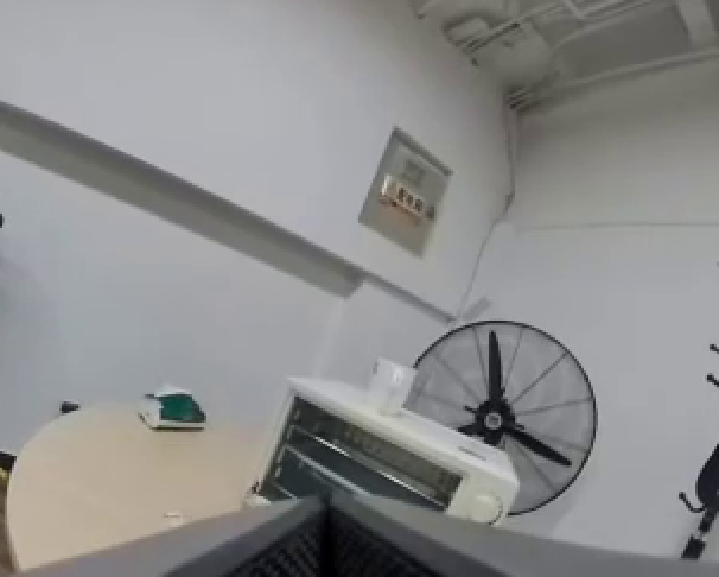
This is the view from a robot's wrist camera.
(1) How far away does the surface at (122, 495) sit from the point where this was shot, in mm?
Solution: 436
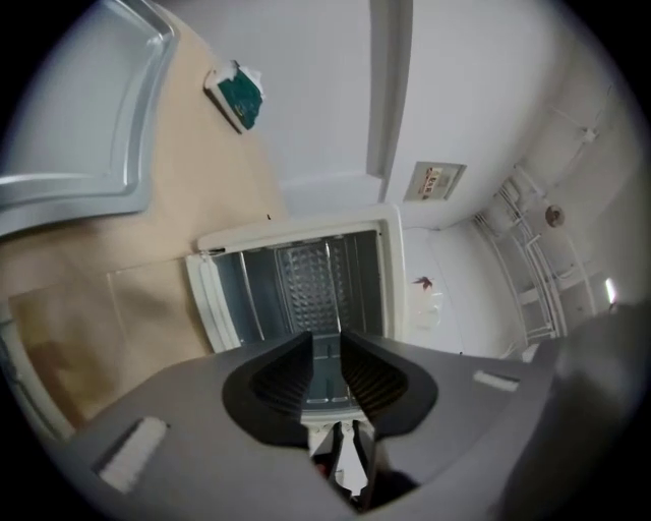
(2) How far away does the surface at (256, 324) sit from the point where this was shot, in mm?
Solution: 243
